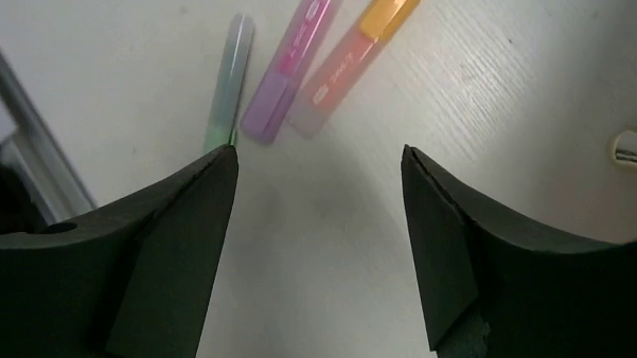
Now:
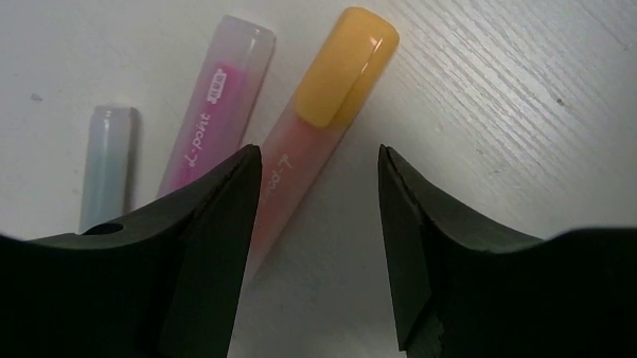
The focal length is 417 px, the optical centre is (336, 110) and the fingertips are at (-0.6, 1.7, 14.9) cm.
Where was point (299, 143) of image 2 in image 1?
[359, 47]
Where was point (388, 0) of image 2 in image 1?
out of view
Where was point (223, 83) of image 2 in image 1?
[316, 8]
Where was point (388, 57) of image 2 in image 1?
[415, 4]
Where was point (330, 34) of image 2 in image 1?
out of view
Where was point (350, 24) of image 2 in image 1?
out of view
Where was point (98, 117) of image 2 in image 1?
[235, 20]
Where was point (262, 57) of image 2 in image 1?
out of view
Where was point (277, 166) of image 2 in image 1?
[344, 59]
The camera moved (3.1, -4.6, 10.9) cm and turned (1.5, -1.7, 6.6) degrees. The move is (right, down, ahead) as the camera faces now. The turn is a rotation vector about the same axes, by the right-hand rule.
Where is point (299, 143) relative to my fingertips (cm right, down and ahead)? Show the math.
Match in image 1: (359, 47)
Lens distortion: small
With the camera's turn undone = (359, 47) rotated by (-1.5, 1.7, -6.6) degrees = (365, 55)
Parallax in y = 55 - 143 = -88 px
Pixels from centre = 55 - 110 = -55 px
Depth = (focal length * move down - pixels from centre * move ahead) / parallax = (417 * (-4.6) - (-55) * 10.9) / (-88) = (-1918.2 - (-599.5)) / (-88) = -1318.7 / (-88) = 15.0 cm
Right of the camera = (x - centre x) * depth / focal length = (299 - 336) * 15.0 / 417 = -1.3 cm
Down from the camera = (y - centre y) * depth / focal length = (143 - 110) * 15.0 / 417 = 1.2 cm
Offset = (right, down, depth) - fingertips = (-1.3, 1.2, 15.0) - (-0.6, 1.7, 14.9) = (-0.7, -0.5, 0.1) cm
Between the fingers? yes
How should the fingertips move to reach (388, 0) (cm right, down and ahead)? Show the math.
Match in image 1: out of view, so can't triangulate
Depth by eye ≈ 15.8 cm
Right of the camera = (x - centre x) * depth / focal length = (388 - 336) * 15.8 / 417 = 2.0 cm
Down from the camera = (y - centre y) * depth / focal length = (0 - 110) * 15.8 / 417 = -4.2 cm
Offset = (right, down, depth) - fingertips = (2.0, -4.2, 15.8) - (-0.6, 1.7, 14.9) = (2.6, -5.9, 0.9) cm
Between the fingers? no
